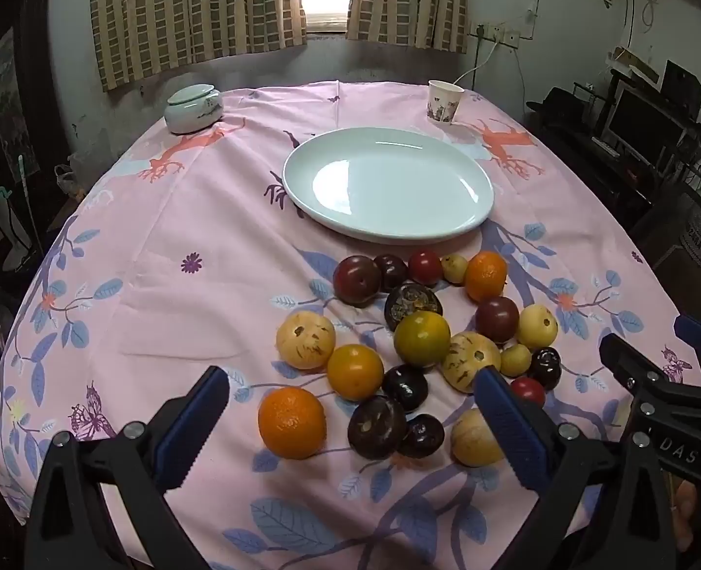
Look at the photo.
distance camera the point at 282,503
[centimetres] Roughly 14.3 centimetres from the viewpoint.
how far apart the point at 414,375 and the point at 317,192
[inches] approx 9.5 inches
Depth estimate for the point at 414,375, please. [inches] Maybe 7.7 inches.
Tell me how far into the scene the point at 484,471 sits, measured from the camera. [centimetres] 15.3 centimetres.
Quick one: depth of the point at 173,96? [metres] Roughly 0.470 metres.
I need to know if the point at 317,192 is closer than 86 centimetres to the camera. Yes
